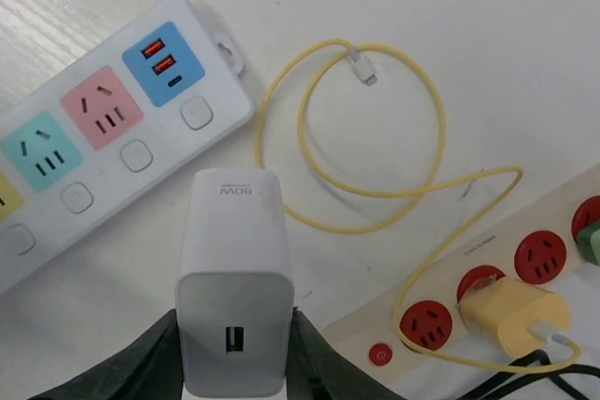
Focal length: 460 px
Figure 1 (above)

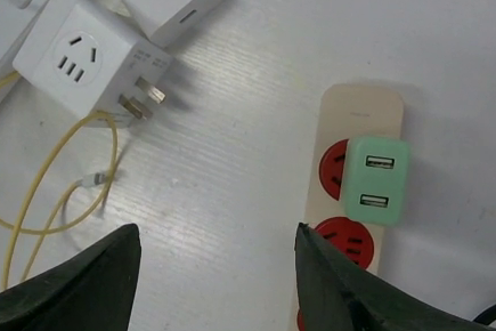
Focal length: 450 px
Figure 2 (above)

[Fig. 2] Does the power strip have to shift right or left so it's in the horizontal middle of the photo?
Left.
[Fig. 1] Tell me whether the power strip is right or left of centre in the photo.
Left.
